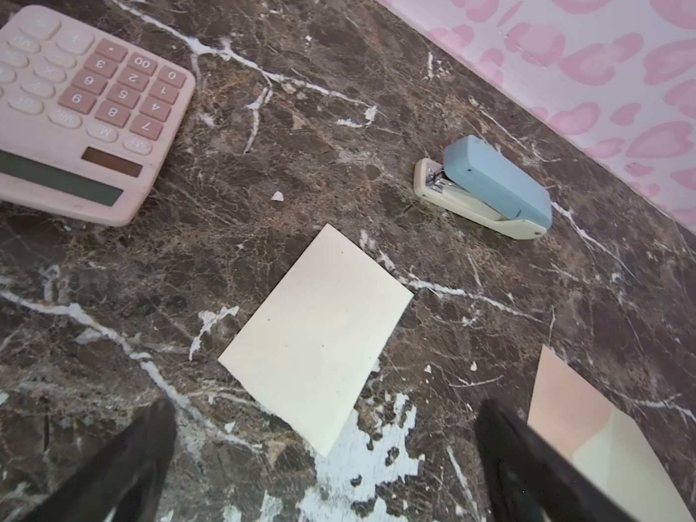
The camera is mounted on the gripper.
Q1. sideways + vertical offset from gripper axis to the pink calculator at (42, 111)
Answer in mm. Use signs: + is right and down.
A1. (-173, -56)

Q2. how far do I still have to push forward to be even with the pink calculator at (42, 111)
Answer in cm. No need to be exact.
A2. 16

